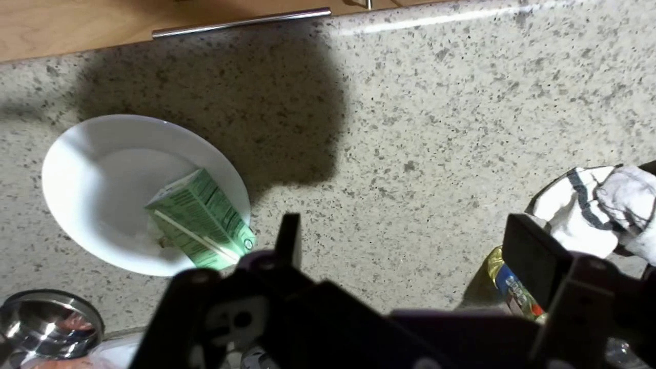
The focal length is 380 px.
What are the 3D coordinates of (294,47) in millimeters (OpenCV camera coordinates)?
(-36, -133, 360)

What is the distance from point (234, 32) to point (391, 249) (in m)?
0.330

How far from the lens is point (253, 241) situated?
449mm

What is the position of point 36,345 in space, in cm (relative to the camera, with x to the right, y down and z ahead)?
(-42.4, 22.9, 54.1)

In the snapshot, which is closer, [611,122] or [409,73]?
[409,73]

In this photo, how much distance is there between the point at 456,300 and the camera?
58.5cm

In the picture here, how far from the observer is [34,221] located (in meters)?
0.458

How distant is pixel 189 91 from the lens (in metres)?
0.378

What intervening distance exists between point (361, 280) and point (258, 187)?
0.695 feet

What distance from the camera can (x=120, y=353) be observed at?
1.872 feet

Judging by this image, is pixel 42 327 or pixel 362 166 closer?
pixel 362 166

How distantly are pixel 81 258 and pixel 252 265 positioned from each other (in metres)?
0.490

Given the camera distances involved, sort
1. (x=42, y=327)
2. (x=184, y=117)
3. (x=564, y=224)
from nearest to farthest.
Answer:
(x=184, y=117), (x=564, y=224), (x=42, y=327)

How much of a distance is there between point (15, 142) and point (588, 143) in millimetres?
635

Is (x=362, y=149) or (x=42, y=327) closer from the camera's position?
(x=362, y=149)

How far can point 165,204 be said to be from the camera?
1.279 ft

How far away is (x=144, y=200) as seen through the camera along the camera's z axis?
439 millimetres

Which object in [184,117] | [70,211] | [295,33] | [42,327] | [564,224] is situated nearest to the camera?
[295,33]

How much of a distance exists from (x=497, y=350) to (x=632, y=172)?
0.474m

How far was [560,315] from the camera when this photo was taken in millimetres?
86

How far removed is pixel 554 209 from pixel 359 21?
0.344 m

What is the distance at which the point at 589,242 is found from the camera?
477mm

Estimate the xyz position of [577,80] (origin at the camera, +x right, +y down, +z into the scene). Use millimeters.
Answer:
(257, -111, 394)
